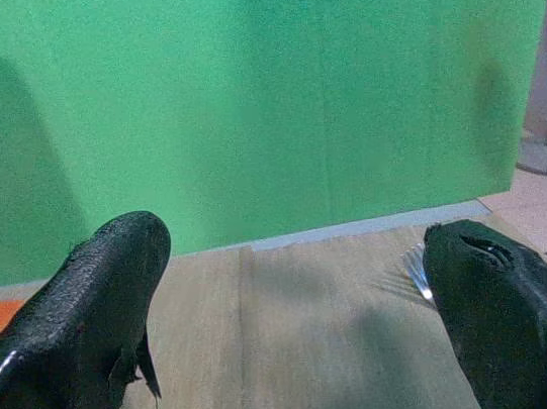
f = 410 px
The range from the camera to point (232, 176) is 0.329 meters.
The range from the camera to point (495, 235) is 0.082 meters.
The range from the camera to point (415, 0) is 0.282 meters.
